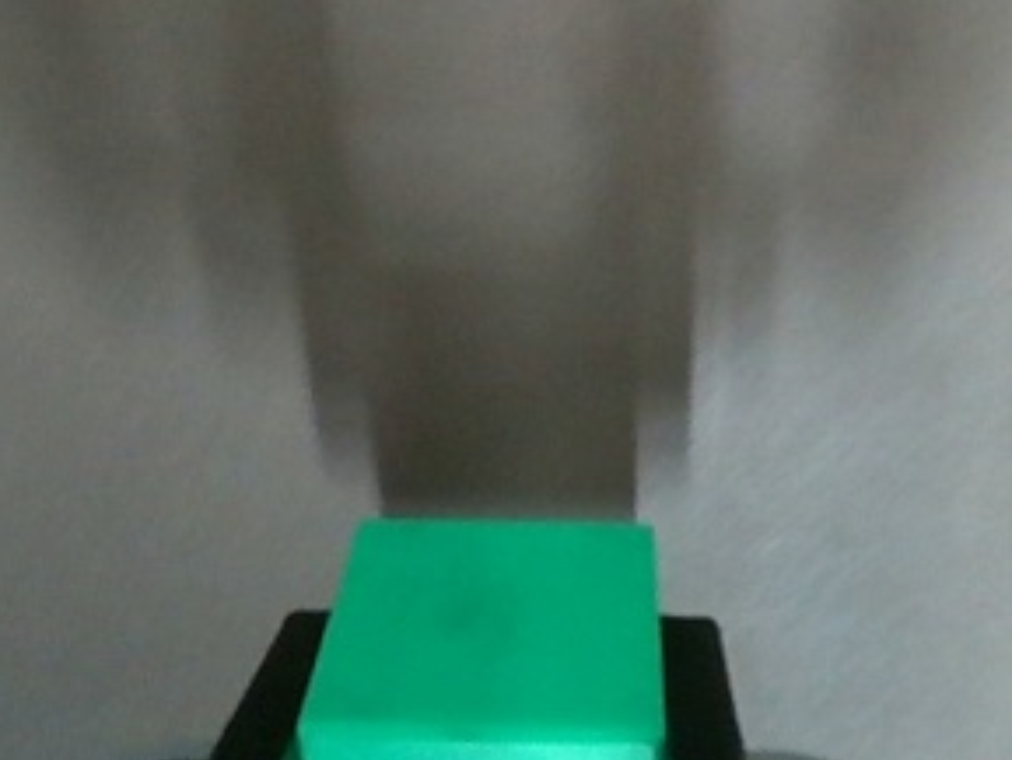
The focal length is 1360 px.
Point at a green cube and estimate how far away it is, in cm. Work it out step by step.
Position in the image: (491, 751)
Opposite edges: (302, 756), (663, 756)
Apparent span = 663 - 302 = 361 px
True span ≈ 3.3 cm
Distance = focal length · true span / apparent span = 1360 · 3.3 / 361 = 12.4 cm
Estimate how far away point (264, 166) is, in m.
0.178
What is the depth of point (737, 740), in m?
0.132
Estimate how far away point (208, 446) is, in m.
0.193
